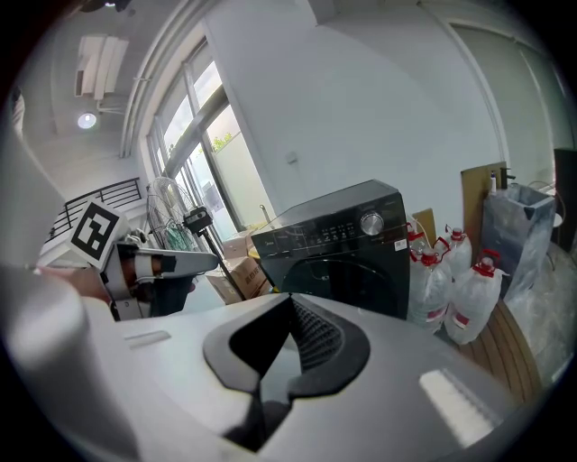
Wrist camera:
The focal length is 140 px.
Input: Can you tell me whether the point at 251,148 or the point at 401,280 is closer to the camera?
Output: the point at 401,280
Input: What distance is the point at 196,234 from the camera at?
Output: about 90.4 centimeters
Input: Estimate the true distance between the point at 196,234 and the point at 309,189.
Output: about 98.3 centimeters
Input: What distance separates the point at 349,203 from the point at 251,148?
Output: about 119.2 centimeters
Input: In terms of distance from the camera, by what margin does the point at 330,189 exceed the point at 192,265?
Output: about 93.0 centimeters
